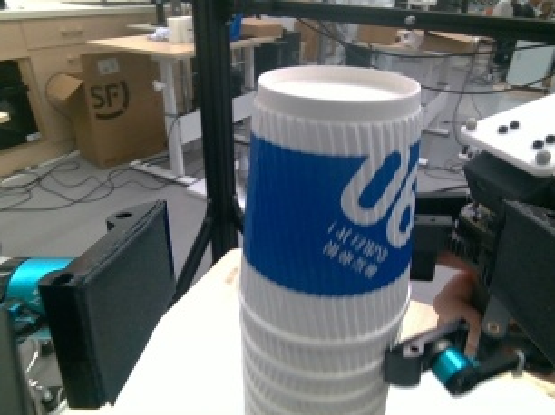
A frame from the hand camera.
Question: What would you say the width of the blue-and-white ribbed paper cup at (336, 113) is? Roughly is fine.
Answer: A grasp on the blue-and-white ribbed paper cup at (336, 113) requires a jaw opening of about 6cm.

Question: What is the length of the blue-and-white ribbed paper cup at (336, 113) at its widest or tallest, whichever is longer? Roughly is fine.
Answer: End to end, the blue-and-white ribbed paper cup at (336, 113) spans about 13cm.

